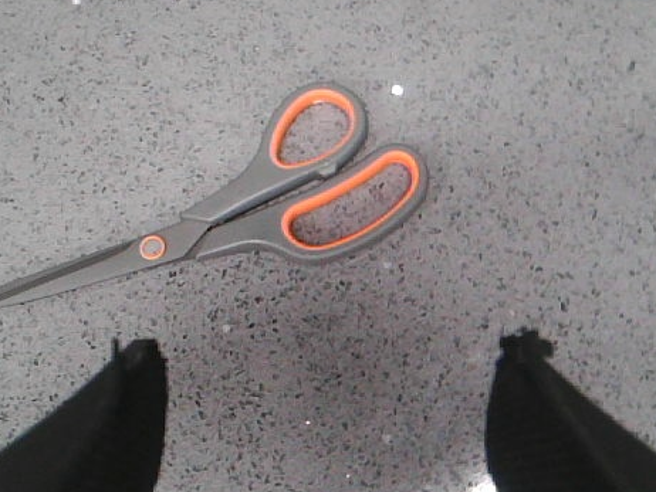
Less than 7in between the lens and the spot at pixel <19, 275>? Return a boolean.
false

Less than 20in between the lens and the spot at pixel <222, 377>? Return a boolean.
true

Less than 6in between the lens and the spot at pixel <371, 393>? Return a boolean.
false

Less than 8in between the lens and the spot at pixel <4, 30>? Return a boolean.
false

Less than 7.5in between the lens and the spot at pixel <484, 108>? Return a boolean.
false

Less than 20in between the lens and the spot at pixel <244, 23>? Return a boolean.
true

